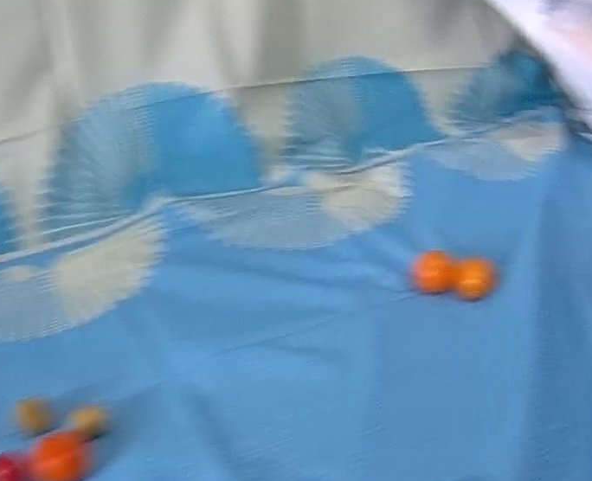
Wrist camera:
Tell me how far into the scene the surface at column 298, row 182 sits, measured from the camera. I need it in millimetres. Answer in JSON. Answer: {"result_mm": 745}
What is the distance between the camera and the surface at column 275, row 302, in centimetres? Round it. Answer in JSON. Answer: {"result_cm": 56}
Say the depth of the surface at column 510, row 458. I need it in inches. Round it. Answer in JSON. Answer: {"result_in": 15}
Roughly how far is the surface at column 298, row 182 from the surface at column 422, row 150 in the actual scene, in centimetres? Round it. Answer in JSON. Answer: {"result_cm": 19}
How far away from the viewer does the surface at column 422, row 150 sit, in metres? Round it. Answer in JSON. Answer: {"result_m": 0.82}
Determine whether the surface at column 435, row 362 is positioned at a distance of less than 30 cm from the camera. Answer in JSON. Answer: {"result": false}
